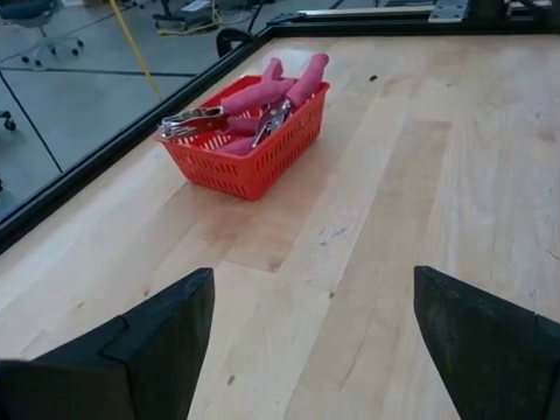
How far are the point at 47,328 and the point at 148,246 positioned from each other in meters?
0.094

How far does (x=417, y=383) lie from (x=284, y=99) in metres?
0.263

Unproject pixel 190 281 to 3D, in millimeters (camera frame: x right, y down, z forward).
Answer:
(-23, 18, 95)

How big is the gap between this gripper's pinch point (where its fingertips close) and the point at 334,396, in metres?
0.126

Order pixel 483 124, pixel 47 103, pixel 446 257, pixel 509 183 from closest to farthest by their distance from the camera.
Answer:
pixel 446 257 → pixel 509 183 → pixel 483 124 → pixel 47 103

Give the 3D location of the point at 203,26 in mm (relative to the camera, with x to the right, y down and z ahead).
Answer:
(-843, -2022, 4151)

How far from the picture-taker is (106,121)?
8.752 feet

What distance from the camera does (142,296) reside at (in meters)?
0.277

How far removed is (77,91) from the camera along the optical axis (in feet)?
10.678

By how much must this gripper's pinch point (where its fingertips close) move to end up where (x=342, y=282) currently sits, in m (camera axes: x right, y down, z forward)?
(0.034, 0.030, 0.152)

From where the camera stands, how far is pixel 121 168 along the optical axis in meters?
0.426

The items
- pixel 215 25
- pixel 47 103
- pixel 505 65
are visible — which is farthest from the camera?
pixel 215 25

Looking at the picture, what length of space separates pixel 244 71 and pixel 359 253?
1.405 ft

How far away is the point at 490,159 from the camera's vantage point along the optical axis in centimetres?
34.3

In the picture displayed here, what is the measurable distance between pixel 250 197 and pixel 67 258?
167 mm

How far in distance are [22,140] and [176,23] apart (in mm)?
2399

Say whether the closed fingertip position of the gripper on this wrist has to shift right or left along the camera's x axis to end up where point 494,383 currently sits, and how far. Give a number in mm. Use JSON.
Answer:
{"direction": "right", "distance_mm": 32}

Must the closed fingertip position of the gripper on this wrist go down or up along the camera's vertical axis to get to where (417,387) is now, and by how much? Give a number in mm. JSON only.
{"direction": "down", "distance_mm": 75}

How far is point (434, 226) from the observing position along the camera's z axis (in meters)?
0.289

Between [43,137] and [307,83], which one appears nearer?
[307,83]

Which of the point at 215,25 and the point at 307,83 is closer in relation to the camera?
the point at 307,83

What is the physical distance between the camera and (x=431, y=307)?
9.5 cm

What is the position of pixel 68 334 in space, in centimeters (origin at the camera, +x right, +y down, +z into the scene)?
(-14.8, 8.7, 26.0)

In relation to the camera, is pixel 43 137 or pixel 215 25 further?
pixel 215 25

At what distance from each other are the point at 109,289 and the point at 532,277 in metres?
0.299

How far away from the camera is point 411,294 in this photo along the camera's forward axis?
0.808 ft

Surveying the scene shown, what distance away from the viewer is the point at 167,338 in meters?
0.073
